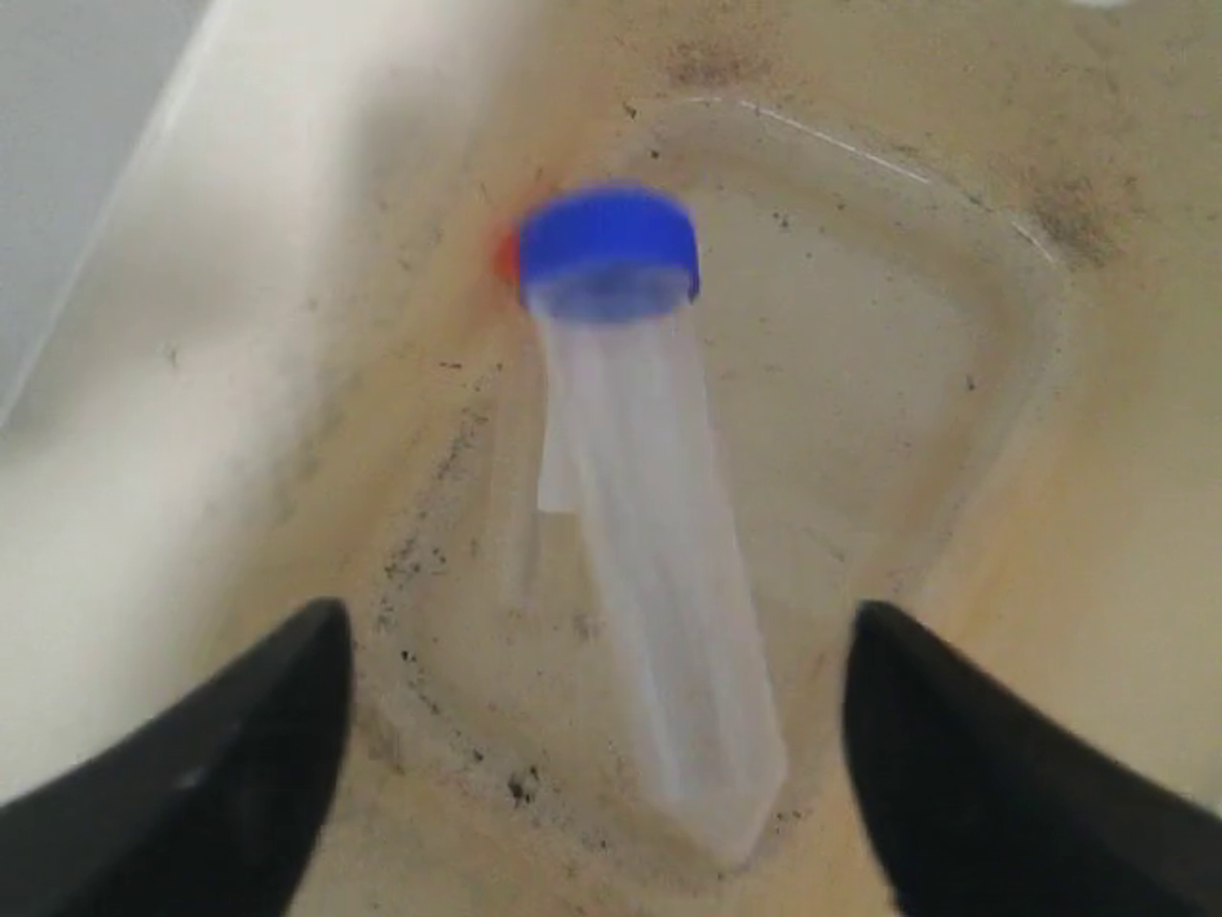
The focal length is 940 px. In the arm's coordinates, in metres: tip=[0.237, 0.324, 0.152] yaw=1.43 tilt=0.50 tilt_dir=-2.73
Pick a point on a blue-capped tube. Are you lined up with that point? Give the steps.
Blue-capped tube: pixel (650, 575)
Spot straight below the gripper: (746, 566)
Offset right in the picture: about -0.027 m
Offset up in the picture: about -0.004 m
Picture right, in the arm's axes = (cos(yaw), sin(yaw)) = (cos(1.43), sin(1.43)) = (0.140, 0.990)
Picture up, in the arm's axes = (-sin(yaw), cos(yaw)) = (-0.990, 0.140)
Move = offset right * picture right + offset up * picture up = -0.027 * (0.140, 0.990) + (-0.004) * (-0.990, 0.140) = (0.000, -0.027) m
Target = tip + move = (0.237, 0.324) + (0.000, -0.027) = (0.237, 0.297) m
Distance to move = sqrt(0.000^2 + (-0.027)^2) = 0.027 m
Lined up (within 0.02 m)? 0.027 >= 0.02, so no
